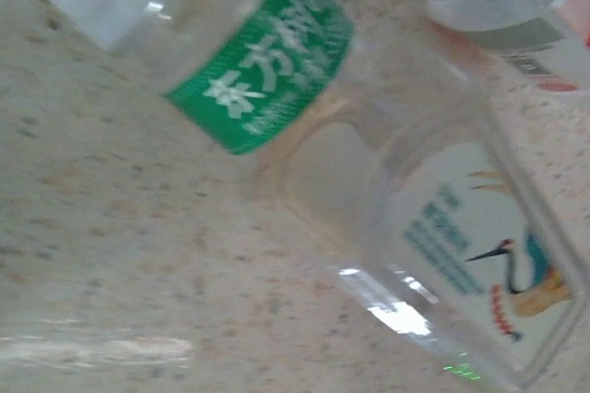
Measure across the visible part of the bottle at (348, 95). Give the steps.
True span: about 6.5 cm
Opposite edges: (264, 193), (396, 40)
Apparent span = sqrt((396 - 264)^2 + (193 - 40)^2) = 202 px
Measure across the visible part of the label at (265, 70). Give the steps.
True span: about 3.5 cm
Opposite edges: (207, 132), (332, 1)
Apparent span = sqrt((332 - 207)^2 + (132 - 1)^2) = 181 px
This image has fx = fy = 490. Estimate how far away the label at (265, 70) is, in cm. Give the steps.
Distance from the camera = focal length * true span / apparent span = 490 * 3.5 / 181 = 9.5 cm
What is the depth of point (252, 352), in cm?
16.4
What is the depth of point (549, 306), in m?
0.144
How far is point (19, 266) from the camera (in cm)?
11.9
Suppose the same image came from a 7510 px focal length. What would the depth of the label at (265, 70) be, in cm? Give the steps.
Distance from the camera = focal length * true span / apparent span = 7510 * 3.5 / 181 = 145.2 cm
